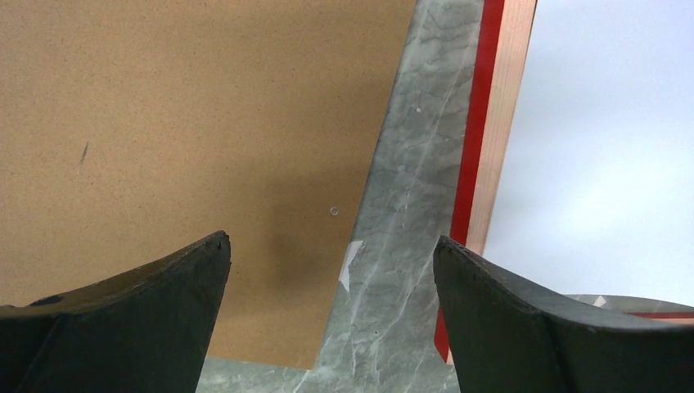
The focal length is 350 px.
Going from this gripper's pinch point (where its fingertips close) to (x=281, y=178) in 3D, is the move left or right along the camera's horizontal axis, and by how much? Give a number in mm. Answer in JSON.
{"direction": "left", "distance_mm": 27}

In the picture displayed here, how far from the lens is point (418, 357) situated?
0.746ft

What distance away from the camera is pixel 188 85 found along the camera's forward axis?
16.6 cm

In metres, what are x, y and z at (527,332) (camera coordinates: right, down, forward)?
(0.038, 0.028, 0.073)

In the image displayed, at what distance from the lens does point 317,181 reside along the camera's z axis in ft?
0.608

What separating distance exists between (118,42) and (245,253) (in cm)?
11.5

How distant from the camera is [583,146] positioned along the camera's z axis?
0.683 feet

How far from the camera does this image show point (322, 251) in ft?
0.641

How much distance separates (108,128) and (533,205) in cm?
23.3

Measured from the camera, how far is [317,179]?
185 millimetres

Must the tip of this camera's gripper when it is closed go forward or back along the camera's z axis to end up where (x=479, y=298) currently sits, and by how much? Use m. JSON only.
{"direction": "back", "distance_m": 0.051}

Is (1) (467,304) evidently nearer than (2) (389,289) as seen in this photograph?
Yes

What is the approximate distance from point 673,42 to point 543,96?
0.084 meters

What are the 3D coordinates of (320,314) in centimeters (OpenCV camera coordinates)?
(-1.5, 6.7, 20.4)

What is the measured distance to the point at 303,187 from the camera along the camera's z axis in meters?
0.185

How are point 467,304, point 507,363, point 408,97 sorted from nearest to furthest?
point 507,363
point 467,304
point 408,97

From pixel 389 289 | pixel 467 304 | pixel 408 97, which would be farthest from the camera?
pixel 389 289

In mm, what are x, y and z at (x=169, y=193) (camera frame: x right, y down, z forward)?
(-88, -3, 176)

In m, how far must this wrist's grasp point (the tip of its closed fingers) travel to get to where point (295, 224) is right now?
0.045

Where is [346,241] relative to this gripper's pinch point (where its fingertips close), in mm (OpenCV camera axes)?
(6, 6, 47)

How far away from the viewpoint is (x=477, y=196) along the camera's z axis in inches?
7.26

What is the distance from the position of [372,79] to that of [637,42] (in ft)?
0.511

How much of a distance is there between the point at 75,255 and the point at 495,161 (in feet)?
0.723

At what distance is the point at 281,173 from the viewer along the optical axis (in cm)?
18.2

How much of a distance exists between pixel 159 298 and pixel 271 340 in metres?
0.126

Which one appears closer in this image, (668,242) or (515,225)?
(515,225)

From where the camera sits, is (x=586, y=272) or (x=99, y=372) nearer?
(x=99, y=372)
